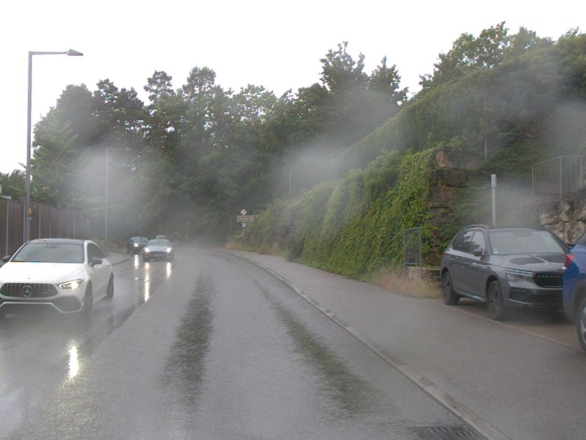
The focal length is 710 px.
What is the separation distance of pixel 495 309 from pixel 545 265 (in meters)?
1.11

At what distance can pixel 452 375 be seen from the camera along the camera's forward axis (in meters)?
7.67

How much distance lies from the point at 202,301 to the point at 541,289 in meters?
8.00

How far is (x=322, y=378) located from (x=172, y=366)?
6.07 feet

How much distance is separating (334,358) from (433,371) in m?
1.47

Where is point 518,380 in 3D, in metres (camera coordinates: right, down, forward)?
(2.28, 1.56, 7.36)

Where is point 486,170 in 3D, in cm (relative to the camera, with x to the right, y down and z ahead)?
(508, -123, 1910)

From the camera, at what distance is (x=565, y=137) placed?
744 inches

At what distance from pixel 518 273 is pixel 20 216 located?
25.4 m

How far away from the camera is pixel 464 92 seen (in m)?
20.0

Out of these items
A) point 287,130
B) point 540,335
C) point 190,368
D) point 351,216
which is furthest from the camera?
point 287,130

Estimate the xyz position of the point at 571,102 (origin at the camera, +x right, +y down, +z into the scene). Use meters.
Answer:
(7.09, -2.85, 18.65)

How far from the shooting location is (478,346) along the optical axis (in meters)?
9.38

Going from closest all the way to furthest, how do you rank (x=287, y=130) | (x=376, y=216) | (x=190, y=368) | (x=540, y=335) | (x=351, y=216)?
(x=190, y=368) < (x=540, y=335) < (x=376, y=216) < (x=351, y=216) < (x=287, y=130)

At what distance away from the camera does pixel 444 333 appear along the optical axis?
1059 cm

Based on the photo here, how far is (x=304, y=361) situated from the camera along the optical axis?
8746 millimetres

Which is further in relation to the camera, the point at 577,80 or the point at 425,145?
the point at 425,145

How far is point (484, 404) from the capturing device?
6499 mm

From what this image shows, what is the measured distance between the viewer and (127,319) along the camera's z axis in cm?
1316

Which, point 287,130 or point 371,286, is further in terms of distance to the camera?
point 287,130

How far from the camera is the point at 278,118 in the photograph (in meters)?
79.1

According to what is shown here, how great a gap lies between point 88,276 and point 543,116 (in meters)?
12.4

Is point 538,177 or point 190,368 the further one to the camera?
point 538,177
